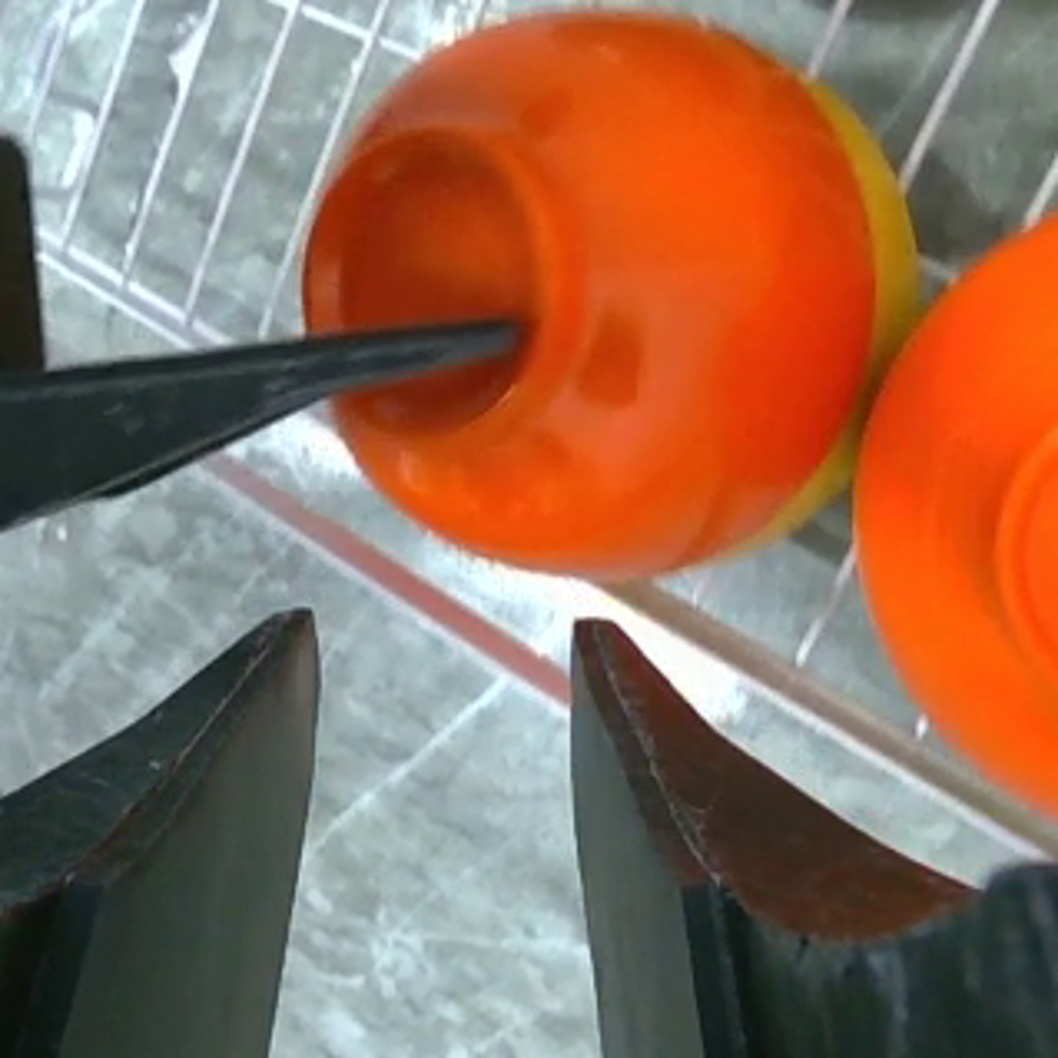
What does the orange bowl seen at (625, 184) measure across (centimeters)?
9.8 cm.

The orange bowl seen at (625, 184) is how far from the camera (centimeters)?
20.6 cm.

